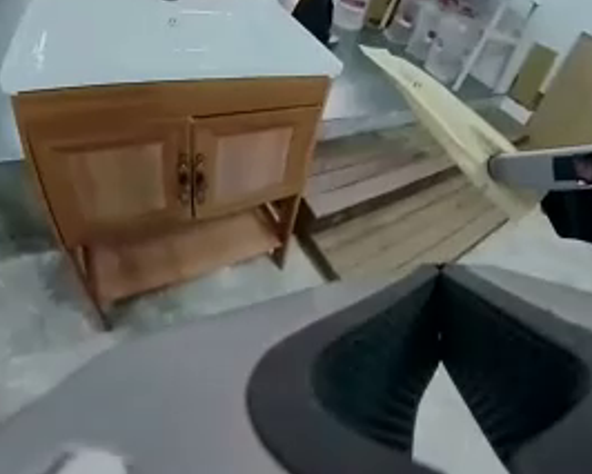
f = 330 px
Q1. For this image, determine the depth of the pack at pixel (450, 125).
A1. The camera is 10.3 inches from the pack at pixel (450, 125).

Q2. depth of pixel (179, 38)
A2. Roughly 25.9 inches.

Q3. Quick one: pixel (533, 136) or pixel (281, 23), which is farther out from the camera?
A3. pixel (533, 136)

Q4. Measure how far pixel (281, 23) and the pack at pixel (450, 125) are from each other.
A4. It's about 26.3 inches.

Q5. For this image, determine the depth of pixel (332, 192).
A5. 49.1 inches, roughly.

